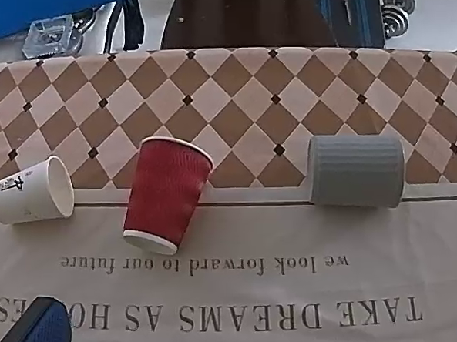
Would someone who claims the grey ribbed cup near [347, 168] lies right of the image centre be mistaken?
No

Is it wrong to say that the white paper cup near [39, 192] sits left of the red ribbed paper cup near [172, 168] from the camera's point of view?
No

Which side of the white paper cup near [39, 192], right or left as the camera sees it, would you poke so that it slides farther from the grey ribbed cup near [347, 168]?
Right

